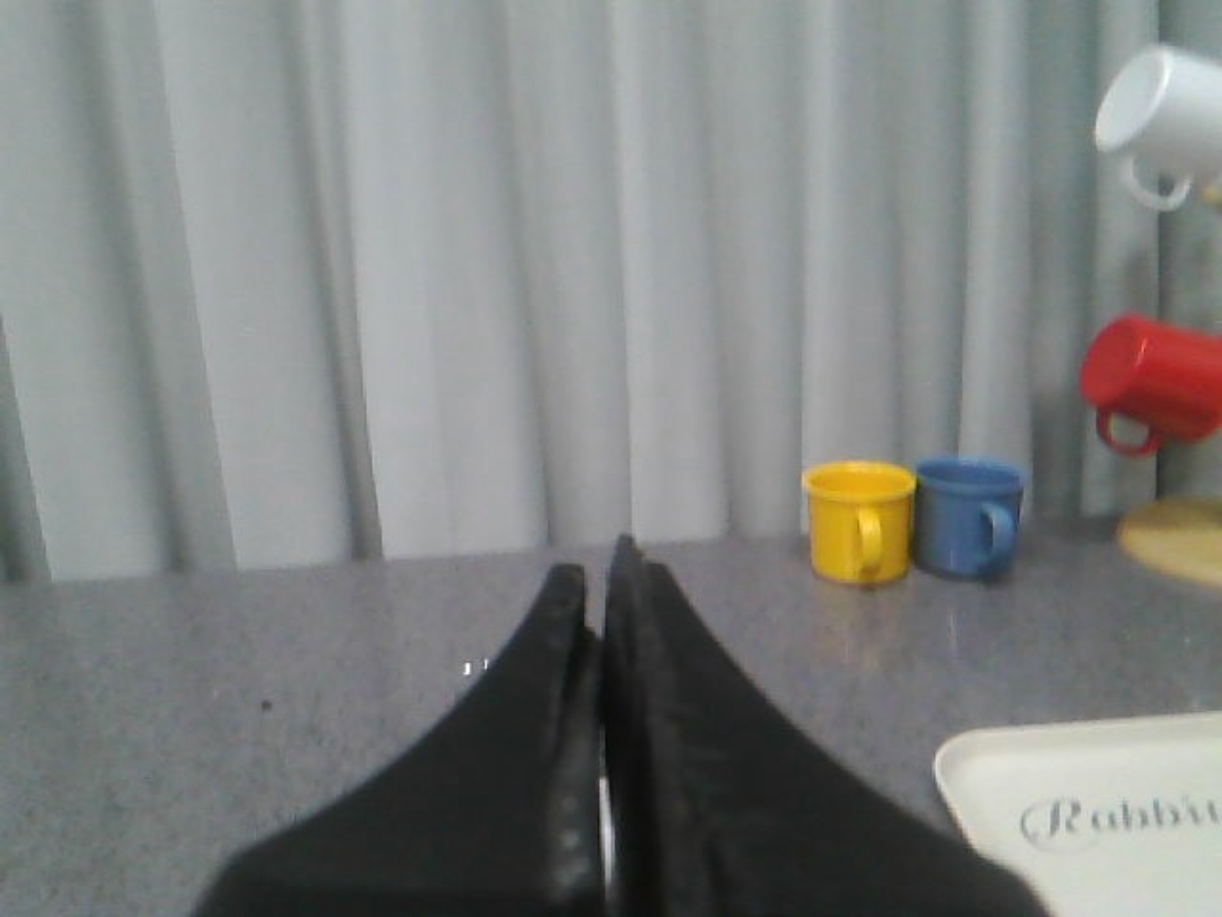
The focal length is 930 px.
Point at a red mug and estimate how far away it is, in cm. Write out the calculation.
Pixel: (1152, 371)
Edge pixels: (1151, 319), (1151, 451)
Size in pixels = 451 − 319 = 132 px
True size ≈ 9.1 cm
Depth = focal length × true size / size in pixels = 930 × 9.1 / 132 = 64.1 cm
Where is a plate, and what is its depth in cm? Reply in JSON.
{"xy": [1100, 810], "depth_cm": 40.1}
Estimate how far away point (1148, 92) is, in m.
0.551
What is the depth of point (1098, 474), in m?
0.737
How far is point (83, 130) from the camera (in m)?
0.663
